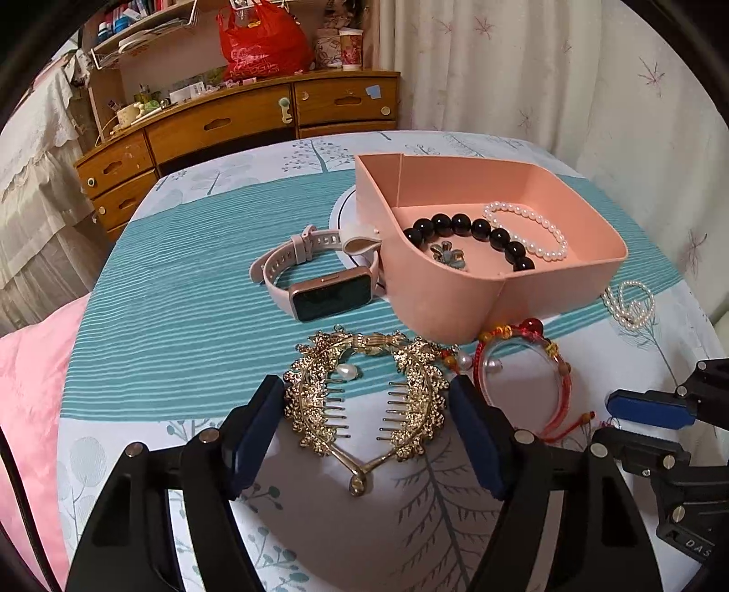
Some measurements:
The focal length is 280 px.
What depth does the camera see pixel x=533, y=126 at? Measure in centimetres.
I'd estimate 40.0 centimetres.
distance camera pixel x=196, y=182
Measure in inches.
I'd estimate 10.6 inches.
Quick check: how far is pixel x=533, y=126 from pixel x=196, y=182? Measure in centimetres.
The distance is about 60.4 centimetres.
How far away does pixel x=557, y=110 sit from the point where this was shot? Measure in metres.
Its depth is about 0.332 metres.
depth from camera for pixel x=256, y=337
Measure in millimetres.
Roughly 140 millimetres from the viewpoint.
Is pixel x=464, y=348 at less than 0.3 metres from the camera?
Yep.
